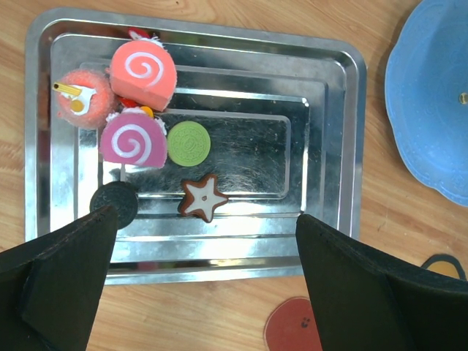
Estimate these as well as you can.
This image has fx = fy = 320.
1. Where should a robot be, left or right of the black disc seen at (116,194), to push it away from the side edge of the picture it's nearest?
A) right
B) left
B
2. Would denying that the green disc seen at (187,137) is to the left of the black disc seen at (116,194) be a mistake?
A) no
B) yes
A
